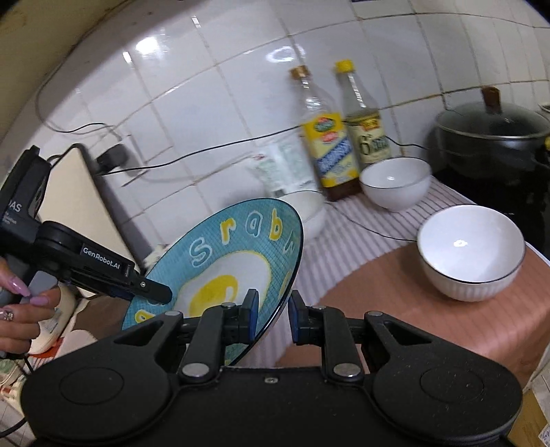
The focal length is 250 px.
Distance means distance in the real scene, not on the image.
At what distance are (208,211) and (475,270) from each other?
0.512m

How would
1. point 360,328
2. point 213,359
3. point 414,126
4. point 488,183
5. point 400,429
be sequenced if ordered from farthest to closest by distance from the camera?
point 414,126, point 488,183, point 360,328, point 213,359, point 400,429

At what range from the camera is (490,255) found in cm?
20.5

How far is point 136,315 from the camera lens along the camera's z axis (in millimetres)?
228

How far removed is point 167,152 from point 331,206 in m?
0.351

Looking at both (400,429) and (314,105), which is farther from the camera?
(314,105)

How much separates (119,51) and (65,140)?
0.249m

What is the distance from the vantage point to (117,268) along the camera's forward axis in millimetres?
177

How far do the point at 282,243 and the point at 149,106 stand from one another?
443mm

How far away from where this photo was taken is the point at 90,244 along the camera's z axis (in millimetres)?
156

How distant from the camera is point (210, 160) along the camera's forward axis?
0.500m

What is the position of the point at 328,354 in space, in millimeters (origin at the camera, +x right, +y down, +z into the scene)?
(16, 32, 65)

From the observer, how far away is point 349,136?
454mm

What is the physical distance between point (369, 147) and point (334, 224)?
166 millimetres

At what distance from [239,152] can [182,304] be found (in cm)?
36.0

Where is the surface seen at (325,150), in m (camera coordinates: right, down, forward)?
(0.095, -0.159, 0.432)

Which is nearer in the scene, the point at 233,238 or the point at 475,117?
the point at 233,238

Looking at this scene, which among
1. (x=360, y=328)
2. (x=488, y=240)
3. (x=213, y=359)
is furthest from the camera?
(x=488, y=240)

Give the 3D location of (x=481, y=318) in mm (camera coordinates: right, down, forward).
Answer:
(209, 79, 183)

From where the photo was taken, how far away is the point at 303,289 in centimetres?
33.1

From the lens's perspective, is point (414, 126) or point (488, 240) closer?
point (488, 240)

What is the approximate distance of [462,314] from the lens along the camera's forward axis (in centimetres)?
20.0

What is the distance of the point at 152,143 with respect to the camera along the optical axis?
47.0cm
